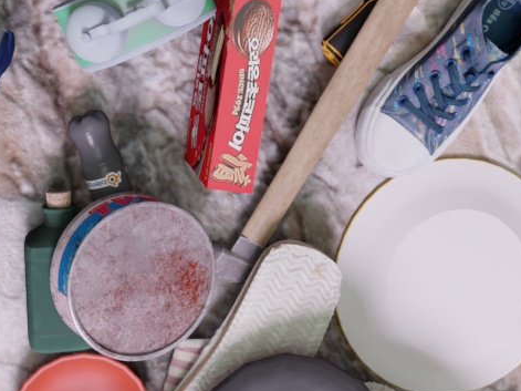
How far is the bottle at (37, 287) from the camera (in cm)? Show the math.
Edge pixels: (49, 190), (64, 354)
Actual size ≈ 14.0 cm
Size in the image = √((64 - 49)² + (354 - 190)²) = 165 px
Focal length ≈ 1020 px
Distance = focal length · actual size / size in the image = 1020 · 14.0 / 165 = 86.5 cm
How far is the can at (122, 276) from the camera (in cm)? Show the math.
Edge pixels: (132, 192), (132, 360)
Actual size ≈ 13.8 cm
Size in the image = 360 - 192 = 168 px
Distance = focal length · actual size / size in the image = 1020 · 13.8 / 168 = 83.8 cm
